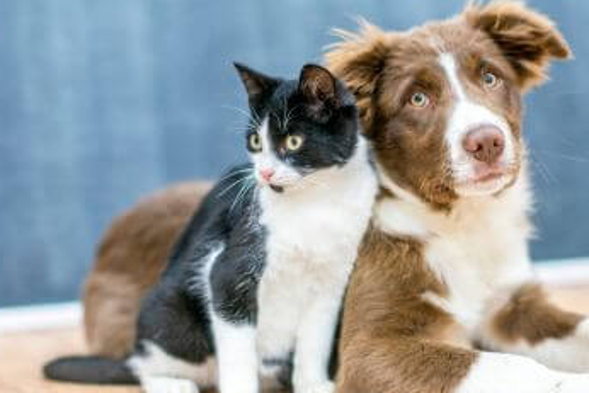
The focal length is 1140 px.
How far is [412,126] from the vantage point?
6.86 ft

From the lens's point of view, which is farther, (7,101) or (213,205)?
(7,101)

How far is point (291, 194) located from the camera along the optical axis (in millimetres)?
2081

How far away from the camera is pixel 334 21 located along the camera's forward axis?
3.51 metres

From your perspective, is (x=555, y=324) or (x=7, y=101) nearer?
(x=555, y=324)

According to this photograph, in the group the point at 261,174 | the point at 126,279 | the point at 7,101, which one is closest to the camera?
the point at 261,174

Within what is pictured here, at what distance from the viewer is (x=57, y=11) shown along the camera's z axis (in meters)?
3.25

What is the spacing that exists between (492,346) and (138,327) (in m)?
0.70

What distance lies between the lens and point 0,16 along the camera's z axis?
320cm

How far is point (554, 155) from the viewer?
12.3ft

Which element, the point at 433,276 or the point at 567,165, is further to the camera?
the point at 567,165

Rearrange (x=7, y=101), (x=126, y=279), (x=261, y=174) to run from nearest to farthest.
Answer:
1. (x=261, y=174)
2. (x=126, y=279)
3. (x=7, y=101)

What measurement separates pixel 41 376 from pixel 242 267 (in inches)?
28.9

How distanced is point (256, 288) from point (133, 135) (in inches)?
54.7

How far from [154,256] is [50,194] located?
0.81 metres

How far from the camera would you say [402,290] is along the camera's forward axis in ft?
6.85

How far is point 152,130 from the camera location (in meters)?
3.34

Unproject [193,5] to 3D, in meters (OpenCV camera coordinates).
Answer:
(-0.30, -0.57, 3.37)

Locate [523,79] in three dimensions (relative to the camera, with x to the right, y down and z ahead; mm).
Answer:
(454, -233, 2272)

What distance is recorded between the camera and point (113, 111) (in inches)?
130

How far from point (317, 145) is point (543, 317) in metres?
0.59

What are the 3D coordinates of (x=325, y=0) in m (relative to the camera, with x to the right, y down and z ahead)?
(0.10, -0.60, 3.51)

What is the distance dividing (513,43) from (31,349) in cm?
146
